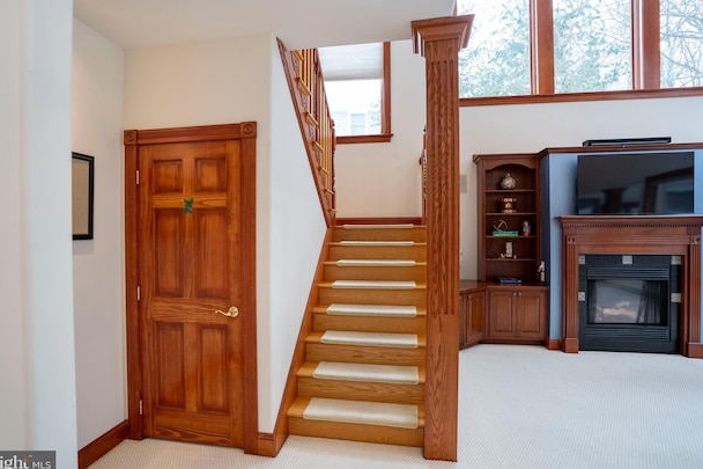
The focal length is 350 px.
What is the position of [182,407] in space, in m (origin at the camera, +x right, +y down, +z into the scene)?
(-1.13, 1.15, 2.32)

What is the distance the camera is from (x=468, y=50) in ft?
16.8

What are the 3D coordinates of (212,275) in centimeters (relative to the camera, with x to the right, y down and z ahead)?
(-91, 26, 226)

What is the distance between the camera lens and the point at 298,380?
2526 millimetres

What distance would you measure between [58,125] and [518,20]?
19.0 feet

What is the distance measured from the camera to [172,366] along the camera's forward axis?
7.64 feet

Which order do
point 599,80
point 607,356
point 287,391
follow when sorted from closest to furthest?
1. point 287,391
2. point 607,356
3. point 599,80

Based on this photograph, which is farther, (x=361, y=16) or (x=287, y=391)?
(x=287, y=391)

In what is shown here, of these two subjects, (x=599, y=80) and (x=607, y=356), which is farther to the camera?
(x=599, y=80)

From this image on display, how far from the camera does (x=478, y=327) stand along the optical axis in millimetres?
4274

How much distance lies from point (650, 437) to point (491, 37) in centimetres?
502

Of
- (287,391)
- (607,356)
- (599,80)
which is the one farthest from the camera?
(599,80)

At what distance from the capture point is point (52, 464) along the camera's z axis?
48.6 inches

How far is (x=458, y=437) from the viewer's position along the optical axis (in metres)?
2.40

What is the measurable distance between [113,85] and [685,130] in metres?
6.35

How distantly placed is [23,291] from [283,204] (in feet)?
4.66

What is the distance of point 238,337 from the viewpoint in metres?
2.24

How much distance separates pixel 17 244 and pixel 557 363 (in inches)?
174

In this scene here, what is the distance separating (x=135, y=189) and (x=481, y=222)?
397cm

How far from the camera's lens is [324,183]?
361 centimetres

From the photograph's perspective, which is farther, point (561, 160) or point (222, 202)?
point (561, 160)

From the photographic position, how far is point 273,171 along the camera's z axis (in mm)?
2182

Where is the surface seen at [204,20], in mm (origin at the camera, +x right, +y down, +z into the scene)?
(-861, -1248, 1996)
